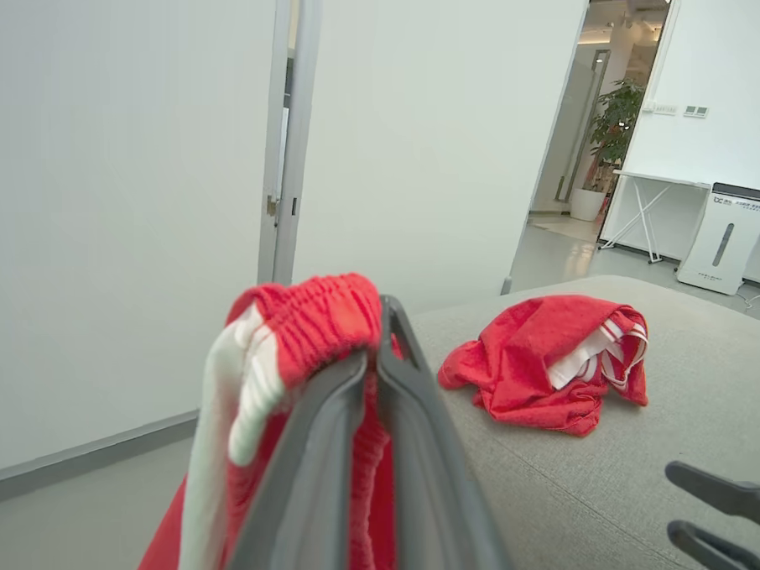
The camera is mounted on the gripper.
The cloth at [560, 347] is approximately 6.2 inches in width.
The actual length of the cloth at [560, 347] is close to 9.2 inches.
The distance between the lens and the cloth at [560, 347] is 18.5 inches.
